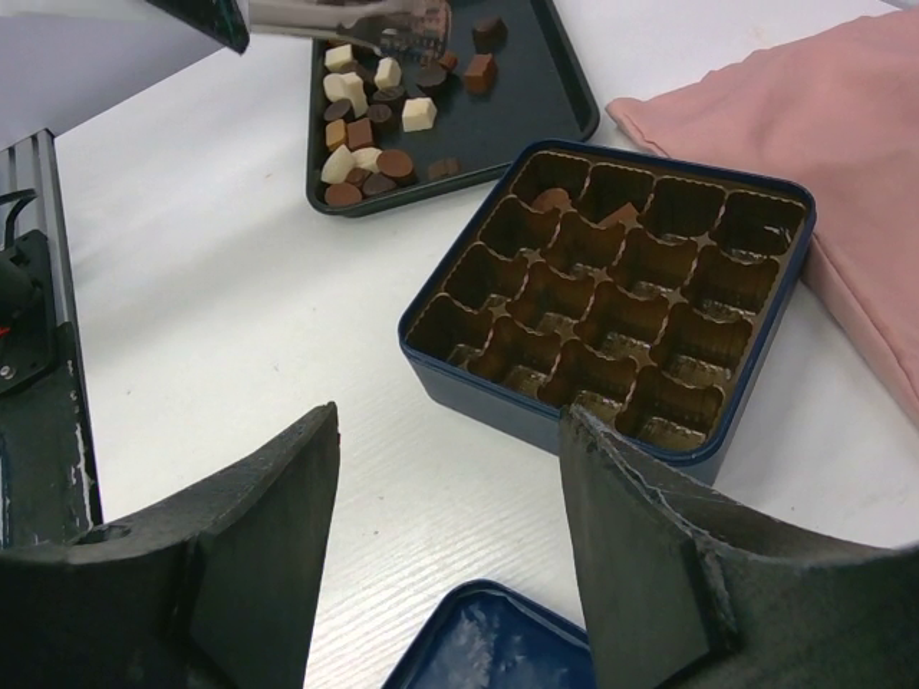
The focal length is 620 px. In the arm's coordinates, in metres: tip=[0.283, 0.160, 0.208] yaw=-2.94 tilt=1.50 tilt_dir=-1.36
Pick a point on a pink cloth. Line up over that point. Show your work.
Pink cloth: at (898, 111)
Where the gripper would land: (541, 601)
Offset right in the image ≈ 0.248 m
Offset up in the image ≈ 0.264 m
Image right, in the arm's axes = (cos(yaw), sin(yaw)) = (cos(-2.94), sin(-2.94)) = (-0.980, -0.200)
Image up, in the arm's axes = (-sin(yaw), cos(yaw)) = (0.200, -0.980)
Move = offset right × image right + offset up × image up = 0.248 × (-0.980, -0.200) + 0.264 × (0.200, -0.980) = (-0.190, -0.308) m
New position = tip + move = (0.283, 0.160) + (-0.190, -0.308) = (0.093, -0.148) m
Distance to move = √((-0.190)² + (-0.308)²) = 0.362 m
Lined up already (within 0.02 m)? 0.362 ≥ 0.02, so no
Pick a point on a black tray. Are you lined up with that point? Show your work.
Black tray: at (539, 106)
Where the gripper would land: (541, 601)
Offset right in the image ≈ 0.032 m
Offset up in the image ≈ 0.393 m
Image right, in the arm's axes = (cos(yaw), sin(yaw)) = (cos(-2.94), sin(-2.94)) = (-0.980, -0.200)
Image up, in the arm's axes = (-sin(yaw), cos(yaw)) = (0.200, -0.980)
Move = offset right × image right + offset up × image up = 0.032 × (-0.980, -0.200) + 0.393 × (0.200, -0.980) = (0.047, -0.392) m
New position = tip + move = (0.283, 0.160) + (0.047, -0.392) = (0.330, -0.232) m
Distance to move = √(0.047² + (-0.392)²) = 0.395 m
Lined up (within 0.02 m)? 0.395 ≥ 0.02, so no
